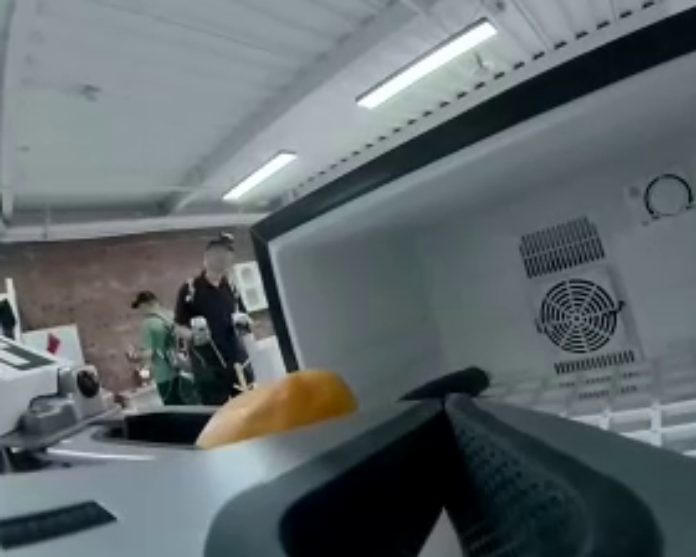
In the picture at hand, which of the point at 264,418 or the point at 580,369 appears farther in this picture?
the point at 580,369

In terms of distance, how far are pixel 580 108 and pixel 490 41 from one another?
3259mm

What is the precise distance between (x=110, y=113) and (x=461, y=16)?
2.743m

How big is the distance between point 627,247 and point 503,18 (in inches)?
115.41

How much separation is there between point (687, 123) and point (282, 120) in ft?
10.597

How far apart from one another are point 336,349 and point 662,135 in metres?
0.340

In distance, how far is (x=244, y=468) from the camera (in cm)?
7.7

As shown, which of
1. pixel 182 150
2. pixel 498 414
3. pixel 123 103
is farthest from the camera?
pixel 182 150

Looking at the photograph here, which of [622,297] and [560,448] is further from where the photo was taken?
[622,297]

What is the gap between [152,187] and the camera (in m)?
4.053

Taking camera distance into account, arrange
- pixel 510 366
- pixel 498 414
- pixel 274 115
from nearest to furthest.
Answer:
pixel 498 414, pixel 510 366, pixel 274 115

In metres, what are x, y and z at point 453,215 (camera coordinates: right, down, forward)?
(0.110, -0.066, 0.380)

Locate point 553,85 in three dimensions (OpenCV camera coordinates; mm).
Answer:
(98, -95, 150)

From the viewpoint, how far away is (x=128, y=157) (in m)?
3.415

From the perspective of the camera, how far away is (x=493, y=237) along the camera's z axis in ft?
1.281

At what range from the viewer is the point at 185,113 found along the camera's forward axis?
114.47 inches

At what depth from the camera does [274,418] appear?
0.185m

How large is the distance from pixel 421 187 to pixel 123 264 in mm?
4831

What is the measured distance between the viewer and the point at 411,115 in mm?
3675

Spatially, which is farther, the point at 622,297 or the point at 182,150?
the point at 182,150

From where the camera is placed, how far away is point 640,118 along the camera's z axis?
6.33 inches

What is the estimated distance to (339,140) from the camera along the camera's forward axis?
389.1 centimetres

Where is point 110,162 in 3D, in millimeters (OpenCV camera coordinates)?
(-2325, -1008, 3393)
